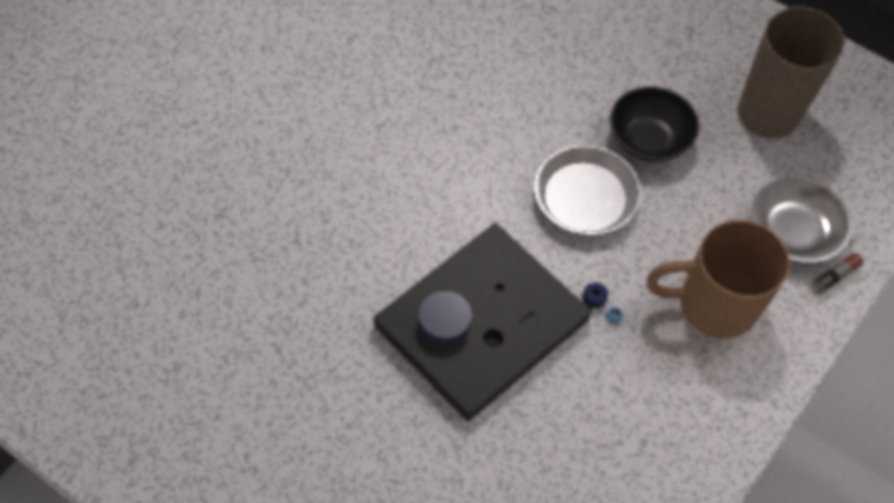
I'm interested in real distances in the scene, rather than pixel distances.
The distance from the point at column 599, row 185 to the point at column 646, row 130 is 80mm.
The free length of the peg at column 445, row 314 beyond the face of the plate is 17mm.
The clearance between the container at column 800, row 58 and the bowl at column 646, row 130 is 49mm.
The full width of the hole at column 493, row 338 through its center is 18mm.
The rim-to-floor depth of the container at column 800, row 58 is 104mm.
